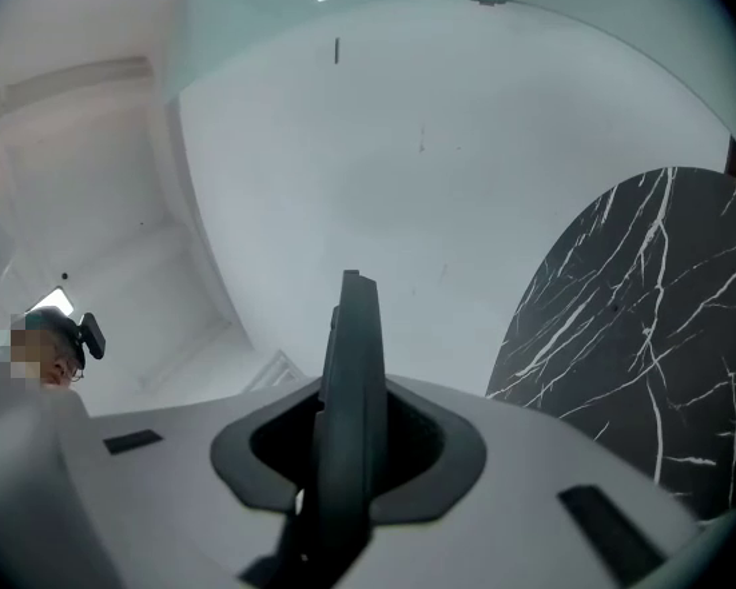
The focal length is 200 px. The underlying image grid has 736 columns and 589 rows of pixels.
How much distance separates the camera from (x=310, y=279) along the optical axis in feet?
3.21

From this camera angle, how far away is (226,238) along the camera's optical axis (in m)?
1.11

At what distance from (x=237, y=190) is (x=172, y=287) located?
72.06 inches

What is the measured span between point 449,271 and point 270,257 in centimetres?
89.0

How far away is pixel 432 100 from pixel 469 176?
8.89 inches

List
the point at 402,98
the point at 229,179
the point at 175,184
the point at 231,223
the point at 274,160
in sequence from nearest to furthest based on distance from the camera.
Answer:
the point at 402,98
the point at 274,160
the point at 229,179
the point at 231,223
the point at 175,184

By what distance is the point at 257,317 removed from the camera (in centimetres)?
156.9

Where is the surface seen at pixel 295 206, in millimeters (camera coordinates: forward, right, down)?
(754, -296, -364)

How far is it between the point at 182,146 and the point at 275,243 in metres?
1.43

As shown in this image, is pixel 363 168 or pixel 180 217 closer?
pixel 363 168

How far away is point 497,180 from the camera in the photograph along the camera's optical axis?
443 mm

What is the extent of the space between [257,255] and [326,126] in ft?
2.69

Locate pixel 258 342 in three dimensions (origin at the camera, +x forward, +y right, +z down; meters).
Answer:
(1.967, -1.160, 0.534)

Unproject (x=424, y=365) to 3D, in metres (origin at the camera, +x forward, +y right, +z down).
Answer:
(0.999, 0.286, 0.360)

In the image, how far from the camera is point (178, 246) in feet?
5.17

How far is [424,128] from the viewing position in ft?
1.43

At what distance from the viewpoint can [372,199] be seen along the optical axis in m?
0.62

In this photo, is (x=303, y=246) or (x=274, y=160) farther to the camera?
(x=303, y=246)

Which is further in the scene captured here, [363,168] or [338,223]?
[338,223]

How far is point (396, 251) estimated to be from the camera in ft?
2.30

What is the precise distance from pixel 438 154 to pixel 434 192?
10.9cm

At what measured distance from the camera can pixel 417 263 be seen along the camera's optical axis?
2.276ft

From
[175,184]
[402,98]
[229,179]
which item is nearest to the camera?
[402,98]
